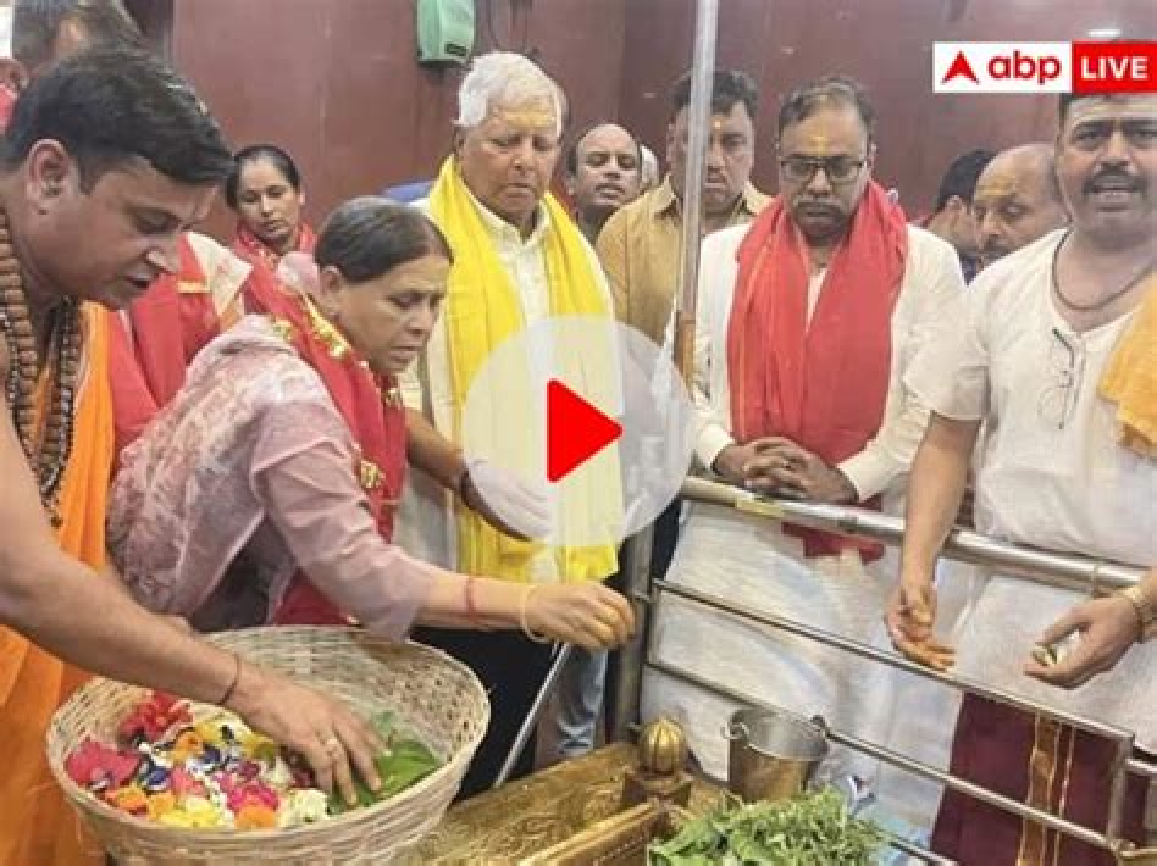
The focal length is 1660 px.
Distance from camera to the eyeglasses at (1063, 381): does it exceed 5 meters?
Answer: nope
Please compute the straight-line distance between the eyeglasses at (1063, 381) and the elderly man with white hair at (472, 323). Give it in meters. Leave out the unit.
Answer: 0.84
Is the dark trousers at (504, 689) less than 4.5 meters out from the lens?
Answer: yep
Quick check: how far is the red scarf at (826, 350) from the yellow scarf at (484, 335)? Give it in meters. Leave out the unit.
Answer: 0.50
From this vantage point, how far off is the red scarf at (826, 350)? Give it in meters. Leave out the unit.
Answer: 2.36
